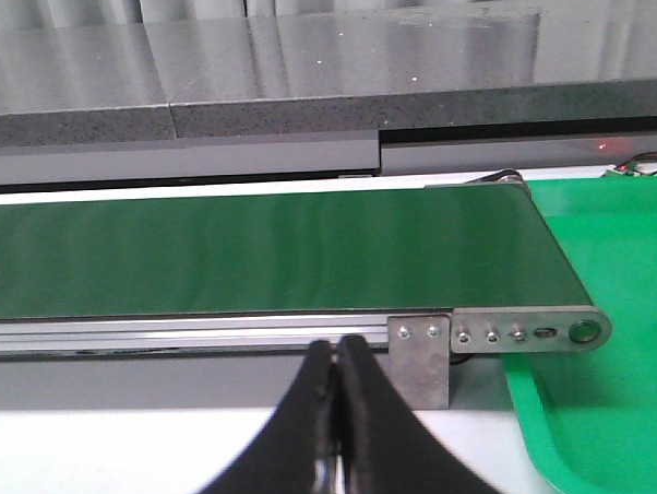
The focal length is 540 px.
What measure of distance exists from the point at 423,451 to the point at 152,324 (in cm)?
25.5

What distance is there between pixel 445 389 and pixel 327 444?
0.825ft

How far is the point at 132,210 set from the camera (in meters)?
0.417

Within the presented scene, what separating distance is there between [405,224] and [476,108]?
0.787ft

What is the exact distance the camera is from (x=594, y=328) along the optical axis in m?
0.282

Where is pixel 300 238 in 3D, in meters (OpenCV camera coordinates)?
(-0.019, -0.006, 0.364)

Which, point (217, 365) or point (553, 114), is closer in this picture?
point (217, 365)

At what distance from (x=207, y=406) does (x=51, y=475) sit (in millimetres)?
89

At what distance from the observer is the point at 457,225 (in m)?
0.364

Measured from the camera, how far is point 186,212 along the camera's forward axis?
40.8cm

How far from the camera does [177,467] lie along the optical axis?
0.989ft

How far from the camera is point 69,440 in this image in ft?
1.057

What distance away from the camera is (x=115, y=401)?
1.137 feet

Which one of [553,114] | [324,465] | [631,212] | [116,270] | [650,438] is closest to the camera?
[324,465]

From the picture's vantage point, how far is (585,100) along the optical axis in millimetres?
539

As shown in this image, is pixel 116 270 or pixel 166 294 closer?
pixel 166 294

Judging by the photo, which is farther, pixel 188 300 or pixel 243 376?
pixel 243 376

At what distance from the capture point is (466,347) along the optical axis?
291mm

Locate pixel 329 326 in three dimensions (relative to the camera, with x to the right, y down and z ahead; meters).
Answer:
(0.000, 0.043, 0.296)

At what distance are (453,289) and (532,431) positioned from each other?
0.081m

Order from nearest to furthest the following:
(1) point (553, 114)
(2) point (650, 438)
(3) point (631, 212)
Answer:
(2) point (650, 438)
(3) point (631, 212)
(1) point (553, 114)

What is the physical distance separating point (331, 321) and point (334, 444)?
0.210 metres

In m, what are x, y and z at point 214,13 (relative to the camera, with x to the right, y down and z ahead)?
(-0.231, -0.472, 1.085)
